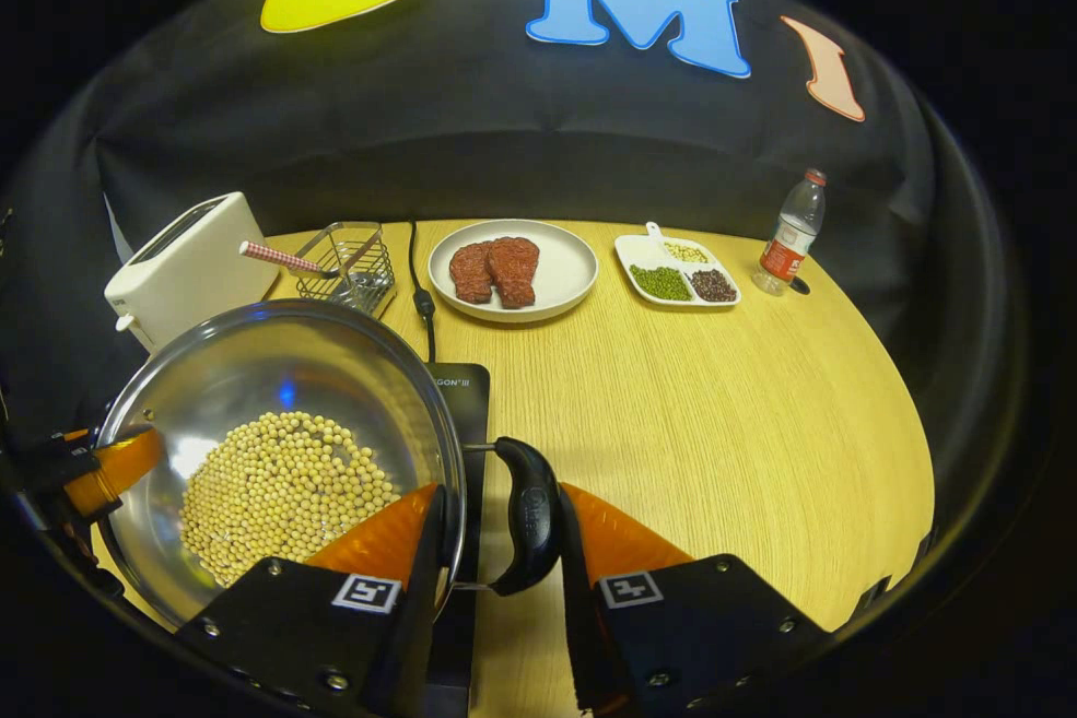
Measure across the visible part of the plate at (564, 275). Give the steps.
True size ≈ 20.3 cm
Edges: (429, 270), (598, 270)
Size in the image = 598 − 429 = 169 px
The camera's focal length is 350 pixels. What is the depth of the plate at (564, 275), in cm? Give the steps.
Distance from the camera = focal length × true size ÷ size in the image = 350 × 20.3 ÷ 169 = 42.0 cm
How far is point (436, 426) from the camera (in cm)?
13.9
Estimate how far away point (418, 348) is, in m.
0.345
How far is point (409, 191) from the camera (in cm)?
49.4
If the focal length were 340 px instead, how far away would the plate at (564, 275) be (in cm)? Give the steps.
Distance from the camera = focal length × true size ÷ size in the image = 340 × 20.3 ÷ 169 = 40.8 cm
